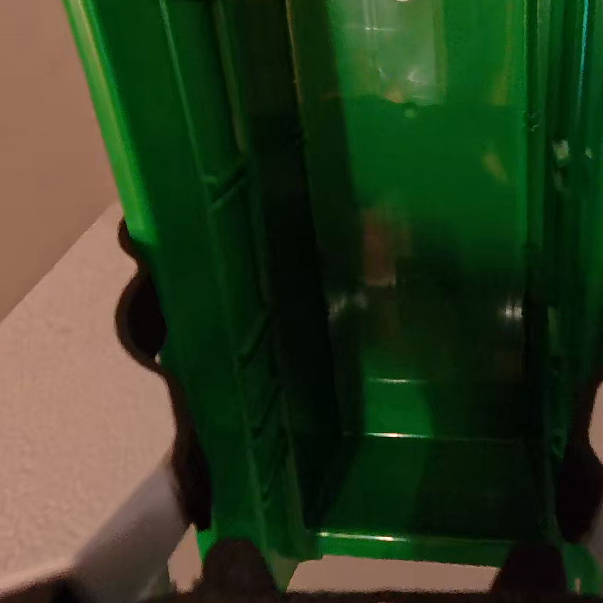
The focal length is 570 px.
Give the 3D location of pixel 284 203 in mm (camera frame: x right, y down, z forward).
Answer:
(-3, -31, 179)

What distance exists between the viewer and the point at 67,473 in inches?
2.97

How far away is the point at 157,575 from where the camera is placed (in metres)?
0.077

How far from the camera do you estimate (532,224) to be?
17.0cm

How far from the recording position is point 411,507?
20.5cm

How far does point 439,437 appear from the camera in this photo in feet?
0.728

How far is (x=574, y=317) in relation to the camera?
0.118 metres

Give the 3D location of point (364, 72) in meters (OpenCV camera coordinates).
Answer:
(0.021, -0.072, 0.173)

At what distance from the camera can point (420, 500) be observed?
0.675 ft

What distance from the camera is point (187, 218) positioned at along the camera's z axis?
5.22 inches

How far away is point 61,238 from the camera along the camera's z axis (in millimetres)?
304
